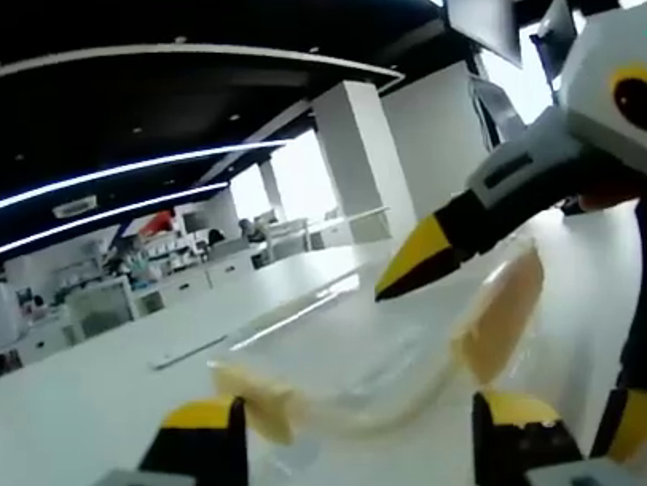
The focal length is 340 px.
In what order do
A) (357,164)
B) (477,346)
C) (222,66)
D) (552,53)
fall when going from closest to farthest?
(477,346) < (552,53) < (222,66) < (357,164)

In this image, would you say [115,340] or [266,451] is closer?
[266,451]

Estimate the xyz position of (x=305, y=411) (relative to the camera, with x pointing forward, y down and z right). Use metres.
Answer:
(0.103, 0.057, -0.007)

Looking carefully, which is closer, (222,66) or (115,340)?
(115,340)

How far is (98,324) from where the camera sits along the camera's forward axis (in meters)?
1.781

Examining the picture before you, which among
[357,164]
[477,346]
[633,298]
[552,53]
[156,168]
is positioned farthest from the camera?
[156,168]

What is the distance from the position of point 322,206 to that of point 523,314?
18.599 ft

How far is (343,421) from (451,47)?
5.420 meters

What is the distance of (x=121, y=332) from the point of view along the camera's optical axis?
788mm

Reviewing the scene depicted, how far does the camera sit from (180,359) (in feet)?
1.435

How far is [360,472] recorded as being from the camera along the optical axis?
0.148 metres

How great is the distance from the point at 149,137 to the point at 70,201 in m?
2.410

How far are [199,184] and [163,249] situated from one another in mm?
1470

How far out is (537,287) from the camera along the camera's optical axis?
159mm

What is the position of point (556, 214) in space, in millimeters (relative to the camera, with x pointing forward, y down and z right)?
(601, -63, 506)

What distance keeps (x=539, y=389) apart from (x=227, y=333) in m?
0.457

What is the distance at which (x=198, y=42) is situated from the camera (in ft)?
8.464

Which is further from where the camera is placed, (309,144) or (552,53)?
(309,144)

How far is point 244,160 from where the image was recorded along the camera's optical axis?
20.094ft

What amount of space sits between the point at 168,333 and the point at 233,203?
6020 mm

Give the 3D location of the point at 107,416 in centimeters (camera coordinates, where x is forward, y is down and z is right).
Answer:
(28.1, 19.2, -24.8)

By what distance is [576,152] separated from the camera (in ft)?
0.373

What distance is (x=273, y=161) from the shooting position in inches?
243.71
